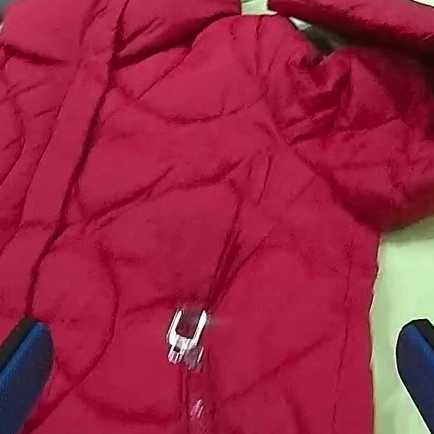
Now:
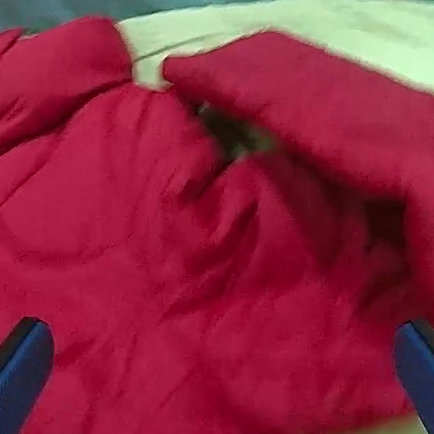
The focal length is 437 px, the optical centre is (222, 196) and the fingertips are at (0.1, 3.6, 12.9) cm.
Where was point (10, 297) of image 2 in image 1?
[161, 148]
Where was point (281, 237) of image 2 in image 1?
[368, 95]
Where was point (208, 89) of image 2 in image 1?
[307, 7]
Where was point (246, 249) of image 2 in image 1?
[345, 101]
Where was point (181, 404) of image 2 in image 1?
[309, 197]
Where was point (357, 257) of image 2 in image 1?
[423, 104]
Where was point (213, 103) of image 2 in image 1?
[308, 21]
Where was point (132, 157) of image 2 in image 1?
[256, 51]
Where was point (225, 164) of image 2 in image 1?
[322, 56]
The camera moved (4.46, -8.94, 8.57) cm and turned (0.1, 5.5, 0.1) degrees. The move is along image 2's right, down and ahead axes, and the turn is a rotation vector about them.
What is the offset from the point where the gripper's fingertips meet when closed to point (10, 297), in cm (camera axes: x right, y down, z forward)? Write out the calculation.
In image 1: (161, 148)
Lens distortion: too large to triangulate
Estimated depth ~ 20.5 cm
Right of the camera ~ -11.0 cm
Down from the camera ~ 5.3 cm
Offset = (right, down, depth) - fingertips = (-11.0, 5.3, 20.5) - (0.1, 3.6, 12.9) = (-11.1, 1.7, 7.6) cm
Between the fingers? no
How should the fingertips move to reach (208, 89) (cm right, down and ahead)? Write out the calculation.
In image 1: (307, 7)
Lens distortion: too large to triangulate
Estimated depth ~ 23.4 cm
Right of the camera = (x - centre x) * depth / focal length = (208 - 222) * 23.4 / 437 = -0.7 cm
Down from the camera = (y - centre y) * depth / focal length = (89 - 196) * 23.4 / 437 = -5.7 cm
Offset = (right, down, depth) - fingertips = (-0.7, -5.7, 23.4) - (0.1, 3.6, 12.9) = (-0.8, -9.3, 10.5) cm
Between the fingers? no
